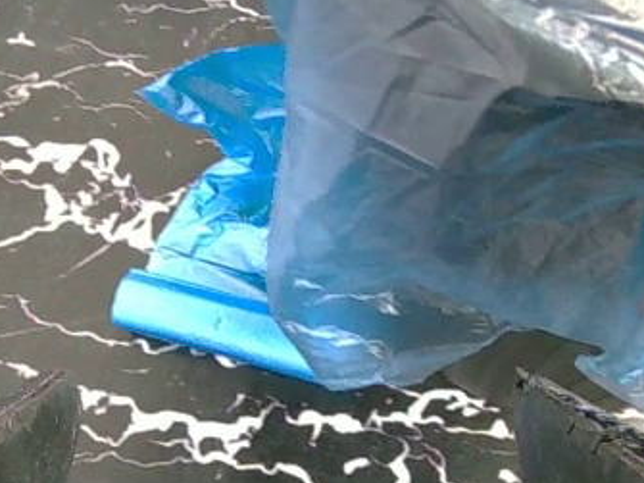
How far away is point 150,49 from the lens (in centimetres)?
43.9

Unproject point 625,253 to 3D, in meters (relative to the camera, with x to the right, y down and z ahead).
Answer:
(0.049, 0.002, 0.122)

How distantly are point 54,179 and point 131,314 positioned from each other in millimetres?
106

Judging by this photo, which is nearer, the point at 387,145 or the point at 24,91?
the point at 387,145

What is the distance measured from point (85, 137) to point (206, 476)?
20.0 centimetres

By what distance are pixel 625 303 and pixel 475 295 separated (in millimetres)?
26

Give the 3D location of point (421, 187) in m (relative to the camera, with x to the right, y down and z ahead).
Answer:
(0.015, -0.008, 0.115)

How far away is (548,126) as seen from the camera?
0.327ft

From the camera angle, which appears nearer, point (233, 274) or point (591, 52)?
point (591, 52)

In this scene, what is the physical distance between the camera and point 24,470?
11.8 cm

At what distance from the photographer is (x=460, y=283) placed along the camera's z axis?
0.448ft

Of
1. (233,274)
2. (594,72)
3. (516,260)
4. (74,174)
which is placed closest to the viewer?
(594,72)

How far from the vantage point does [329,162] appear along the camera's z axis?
12.1cm

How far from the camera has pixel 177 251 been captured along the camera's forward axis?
0.38 m

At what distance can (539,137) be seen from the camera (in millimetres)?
102

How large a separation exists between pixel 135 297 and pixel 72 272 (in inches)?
2.19

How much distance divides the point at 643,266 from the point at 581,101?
42 mm

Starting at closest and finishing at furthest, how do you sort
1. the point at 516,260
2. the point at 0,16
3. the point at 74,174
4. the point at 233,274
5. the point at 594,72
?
the point at 594,72 < the point at 516,260 < the point at 233,274 < the point at 74,174 < the point at 0,16

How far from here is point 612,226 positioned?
4.54 inches

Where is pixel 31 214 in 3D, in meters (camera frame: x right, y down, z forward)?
(-0.157, -0.014, 0.401)

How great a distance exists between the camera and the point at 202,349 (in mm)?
348

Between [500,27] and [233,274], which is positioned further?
[233,274]
